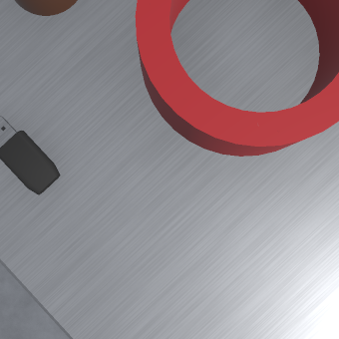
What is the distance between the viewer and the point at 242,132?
21.2cm

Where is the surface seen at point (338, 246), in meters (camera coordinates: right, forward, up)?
(0.084, 0.258, -0.039)

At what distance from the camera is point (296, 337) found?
0.836 ft

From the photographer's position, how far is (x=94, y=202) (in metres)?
0.26

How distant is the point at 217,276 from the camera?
256 mm

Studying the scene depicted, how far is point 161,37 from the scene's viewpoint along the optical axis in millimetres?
214

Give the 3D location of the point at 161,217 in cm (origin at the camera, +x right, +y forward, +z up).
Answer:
(-0.4, 25.7, -2.4)

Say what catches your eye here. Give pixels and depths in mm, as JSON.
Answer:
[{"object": "plug", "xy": [22, 156], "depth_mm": 250}]

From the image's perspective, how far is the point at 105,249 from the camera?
256 millimetres

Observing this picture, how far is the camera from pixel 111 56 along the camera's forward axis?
26.1 centimetres

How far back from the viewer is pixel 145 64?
213 millimetres
